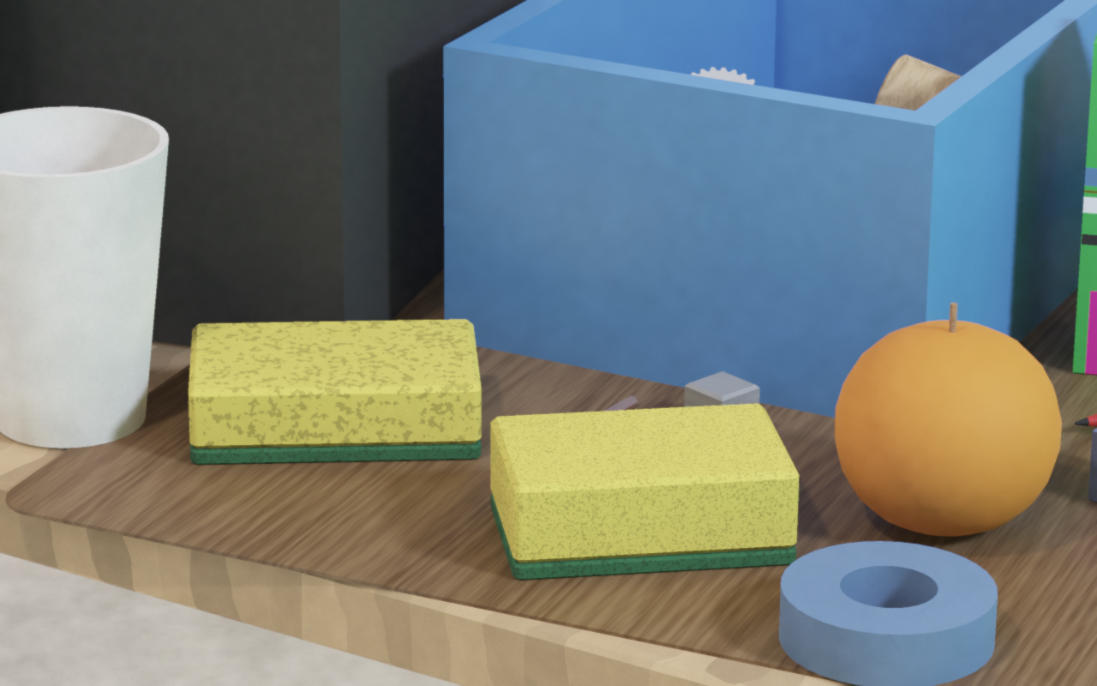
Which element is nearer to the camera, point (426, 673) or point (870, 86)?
point (426, 673)

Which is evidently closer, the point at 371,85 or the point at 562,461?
the point at 562,461

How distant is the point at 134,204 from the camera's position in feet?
4.424

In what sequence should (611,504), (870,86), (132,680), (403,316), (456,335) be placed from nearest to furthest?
(611,504)
(456,335)
(403,316)
(870,86)
(132,680)

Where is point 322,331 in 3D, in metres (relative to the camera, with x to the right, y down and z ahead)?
(-0.084, -0.004, 1.409)

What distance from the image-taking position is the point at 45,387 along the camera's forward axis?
1368 mm

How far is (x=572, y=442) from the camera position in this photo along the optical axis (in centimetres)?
130.0

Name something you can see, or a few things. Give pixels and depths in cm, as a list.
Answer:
- cup [77, 272]: 134.7 cm

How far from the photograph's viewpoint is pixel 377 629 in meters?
1.280

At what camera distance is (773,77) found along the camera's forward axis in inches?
67.02

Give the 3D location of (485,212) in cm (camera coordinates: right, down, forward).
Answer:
(-2.4, -5.0, 145.2)

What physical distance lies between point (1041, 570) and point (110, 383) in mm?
344

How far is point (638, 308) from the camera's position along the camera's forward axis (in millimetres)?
1435

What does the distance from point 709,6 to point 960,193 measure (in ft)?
0.866

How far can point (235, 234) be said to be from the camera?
144.9 centimetres

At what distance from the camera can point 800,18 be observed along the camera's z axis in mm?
1687

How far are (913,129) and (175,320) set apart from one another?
30.6cm

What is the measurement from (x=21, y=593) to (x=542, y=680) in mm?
1778
